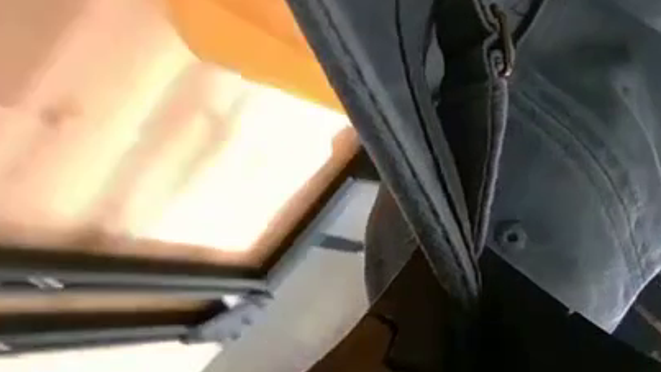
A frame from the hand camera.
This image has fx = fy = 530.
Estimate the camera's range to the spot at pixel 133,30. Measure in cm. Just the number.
29.9
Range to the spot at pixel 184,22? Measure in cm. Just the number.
31.0
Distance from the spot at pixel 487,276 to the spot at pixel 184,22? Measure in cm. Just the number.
27.0
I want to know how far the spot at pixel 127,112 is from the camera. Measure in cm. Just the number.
33.4
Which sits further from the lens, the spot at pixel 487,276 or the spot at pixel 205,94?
spot at pixel 205,94
